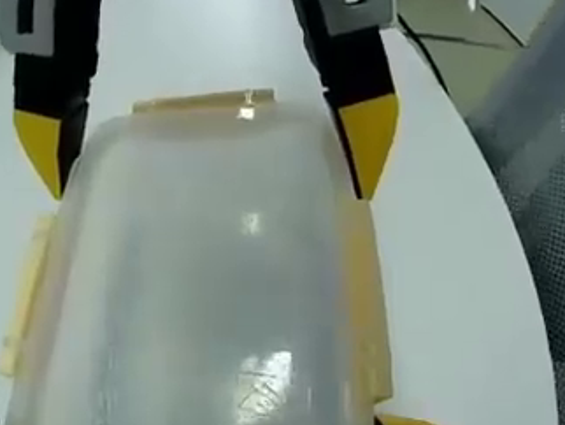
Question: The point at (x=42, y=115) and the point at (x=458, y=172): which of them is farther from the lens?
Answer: The point at (x=458, y=172), I'd say.

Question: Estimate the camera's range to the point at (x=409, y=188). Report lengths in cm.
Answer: Roughly 22.1 centimetres.

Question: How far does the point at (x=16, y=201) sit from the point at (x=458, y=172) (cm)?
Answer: About 31.0 centimetres, straight-line.

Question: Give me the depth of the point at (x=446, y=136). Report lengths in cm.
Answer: About 25.1 centimetres.

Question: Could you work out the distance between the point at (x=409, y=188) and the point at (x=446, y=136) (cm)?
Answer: roughly 6.7 centimetres

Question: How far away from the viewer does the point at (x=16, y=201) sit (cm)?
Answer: Close to 22.0 centimetres.

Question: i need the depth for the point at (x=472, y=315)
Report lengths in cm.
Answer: That's 17.3 centimetres.

